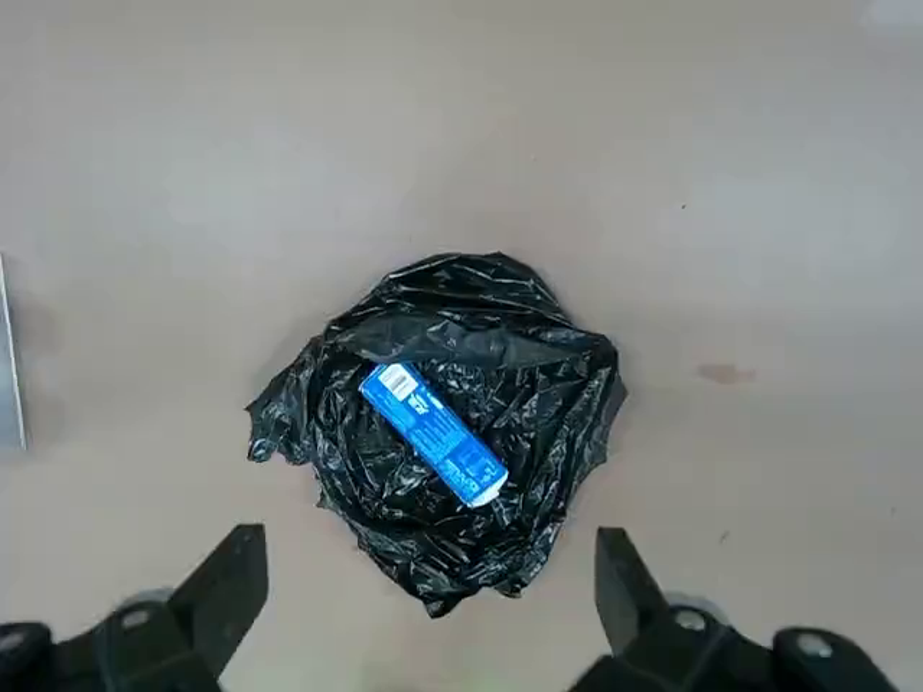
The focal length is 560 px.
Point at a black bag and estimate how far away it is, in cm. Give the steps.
Location: (530, 381)
Endpoints: (354, 533), (555, 303)
Size in the image = √((555 − 354)² + (533 − 303)²) = 305 px
Real size ≈ 33.1 cm
Distance = focal length × real size / size in the image = 560 × 33.1 / 305 = 60.8 cm
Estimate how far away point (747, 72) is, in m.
0.58
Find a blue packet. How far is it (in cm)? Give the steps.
Location: (395, 388)
Endpoints: (375, 368), (495, 496)
Size in the image = √((495 − 375)² + (496 − 368)²) = 175 px
Real size ≈ 18.9 cm
Distance = focal length × real size / size in the image = 560 × 18.9 / 175 = 60.5 cm
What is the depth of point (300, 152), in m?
0.59
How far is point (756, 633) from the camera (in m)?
0.70
